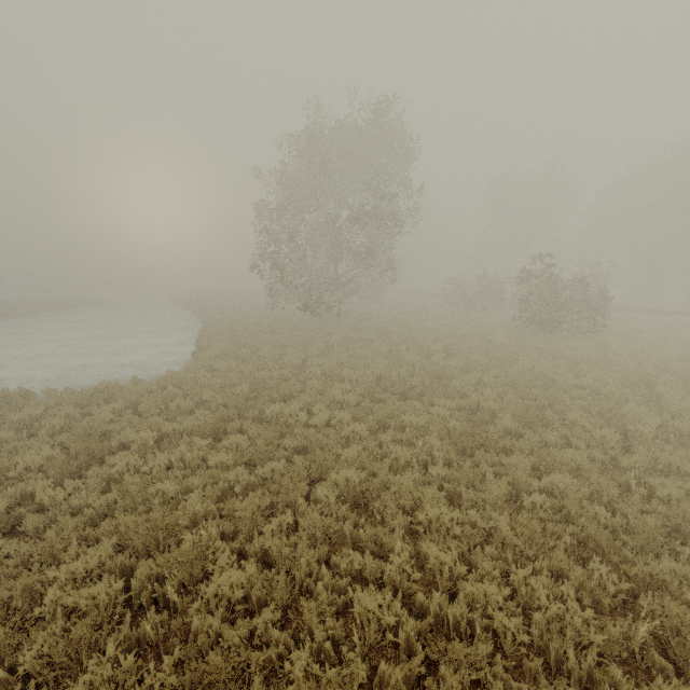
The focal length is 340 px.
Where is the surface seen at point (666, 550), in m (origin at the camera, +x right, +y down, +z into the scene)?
(4.61, 2.94, 4.94)

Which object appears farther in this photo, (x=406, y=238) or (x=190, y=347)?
(x=406, y=238)

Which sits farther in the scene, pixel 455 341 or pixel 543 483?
pixel 455 341

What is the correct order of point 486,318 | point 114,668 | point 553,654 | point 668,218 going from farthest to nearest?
point 668,218 → point 486,318 → point 553,654 → point 114,668

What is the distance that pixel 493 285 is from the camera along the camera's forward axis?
1183 inches

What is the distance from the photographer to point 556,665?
12.5 ft

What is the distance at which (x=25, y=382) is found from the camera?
560 inches

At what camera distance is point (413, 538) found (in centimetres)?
568

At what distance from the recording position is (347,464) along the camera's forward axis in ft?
24.8

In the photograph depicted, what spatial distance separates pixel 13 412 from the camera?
30.8ft

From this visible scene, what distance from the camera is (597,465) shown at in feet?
24.1

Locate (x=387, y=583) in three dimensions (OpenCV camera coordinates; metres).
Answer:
(0.57, 3.20, 4.62)

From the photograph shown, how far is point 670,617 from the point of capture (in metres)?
3.82

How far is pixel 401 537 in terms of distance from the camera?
17.8ft

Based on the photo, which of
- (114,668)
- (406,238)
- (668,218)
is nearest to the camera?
(114,668)

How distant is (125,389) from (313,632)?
35.8 feet

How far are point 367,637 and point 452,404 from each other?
6.78 metres

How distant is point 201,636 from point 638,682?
4.74 meters

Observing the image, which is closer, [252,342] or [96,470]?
[96,470]

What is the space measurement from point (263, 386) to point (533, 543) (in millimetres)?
8829

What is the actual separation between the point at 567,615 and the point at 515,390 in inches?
325

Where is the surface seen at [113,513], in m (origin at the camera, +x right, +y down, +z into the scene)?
(-4.16, 3.04, 6.21)
